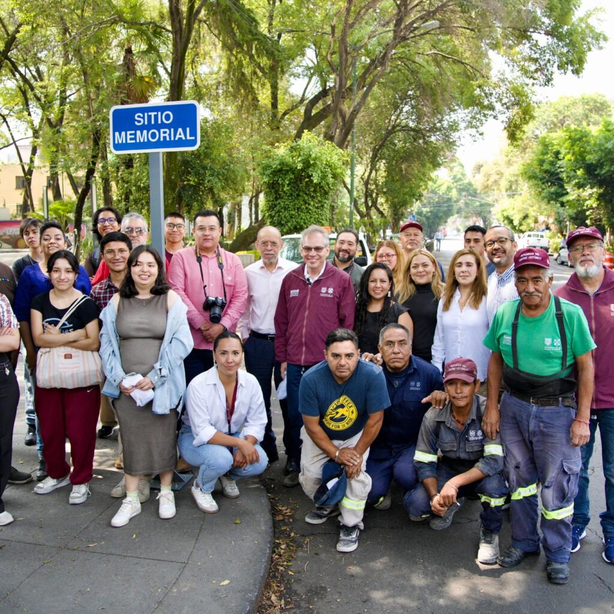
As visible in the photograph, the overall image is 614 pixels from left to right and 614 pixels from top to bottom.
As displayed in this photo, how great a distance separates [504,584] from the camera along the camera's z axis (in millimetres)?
3639

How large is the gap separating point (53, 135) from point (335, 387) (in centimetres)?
1601

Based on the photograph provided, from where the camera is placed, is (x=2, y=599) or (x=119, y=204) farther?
(x=119, y=204)

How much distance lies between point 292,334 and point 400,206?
3265cm

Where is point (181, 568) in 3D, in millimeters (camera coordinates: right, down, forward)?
(-741, 1540, 3564)

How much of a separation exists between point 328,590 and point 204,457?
1.30 meters

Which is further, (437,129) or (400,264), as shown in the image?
(437,129)

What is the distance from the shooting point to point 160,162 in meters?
4.87

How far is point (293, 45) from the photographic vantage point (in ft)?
67.9

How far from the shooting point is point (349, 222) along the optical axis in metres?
24.0

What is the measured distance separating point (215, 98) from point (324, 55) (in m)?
4.80

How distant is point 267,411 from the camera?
5406mm

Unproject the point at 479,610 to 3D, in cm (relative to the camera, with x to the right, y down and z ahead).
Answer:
(96, 169, 337)

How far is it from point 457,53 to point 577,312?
20434mm

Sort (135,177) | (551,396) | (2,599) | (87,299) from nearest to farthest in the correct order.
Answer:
(2,599)
(551,396)
(87,299)
(135,177)

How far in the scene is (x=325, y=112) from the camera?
76.8ft

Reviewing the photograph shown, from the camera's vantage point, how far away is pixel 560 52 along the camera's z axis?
19.7m

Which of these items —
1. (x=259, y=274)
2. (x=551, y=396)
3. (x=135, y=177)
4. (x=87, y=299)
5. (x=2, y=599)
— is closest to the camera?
(x=2, y=599)

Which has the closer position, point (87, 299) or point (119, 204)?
point (87, 299)

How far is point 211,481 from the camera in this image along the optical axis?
172 inches

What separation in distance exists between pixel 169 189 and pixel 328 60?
24.7 feet

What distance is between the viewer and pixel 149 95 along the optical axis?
52.6 ft

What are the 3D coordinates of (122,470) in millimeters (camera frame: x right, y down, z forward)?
(-1533, 1364, 5027)
